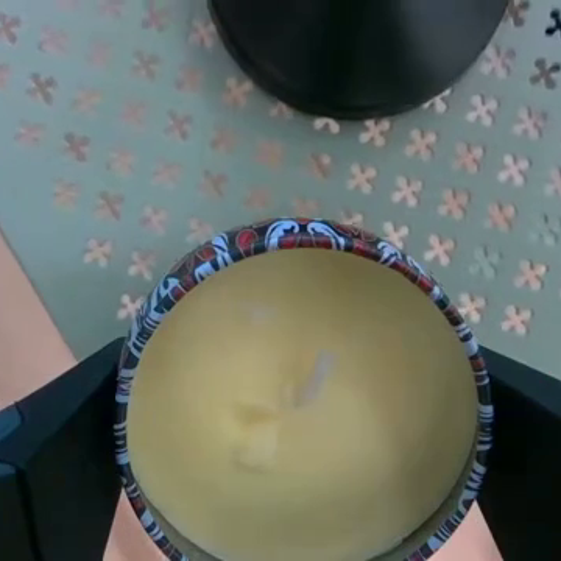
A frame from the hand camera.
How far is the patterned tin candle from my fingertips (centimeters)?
approx. 2.0 centimeters
